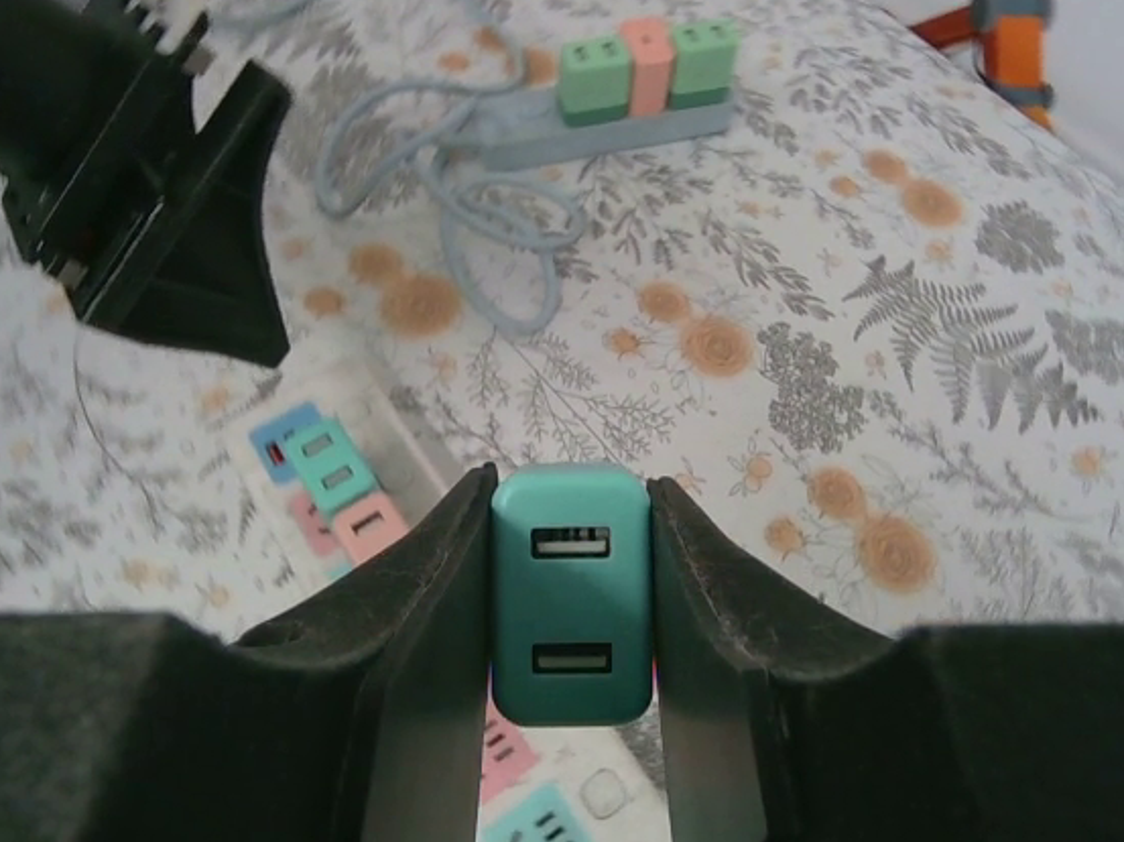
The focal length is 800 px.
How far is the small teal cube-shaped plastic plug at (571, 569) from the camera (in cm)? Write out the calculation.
Actual span ≈ 3.9 cm
Opposite edges: (571, 466), (571, 725)
Span in pixels = 725 − 466 = 259 px
Depth = focal length × actual span ÷ span in pixels = 800 × 3.9 ÷ 259 = 12.0 cm
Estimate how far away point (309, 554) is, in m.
0.358
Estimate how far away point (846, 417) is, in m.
0.444
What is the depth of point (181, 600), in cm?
37.4
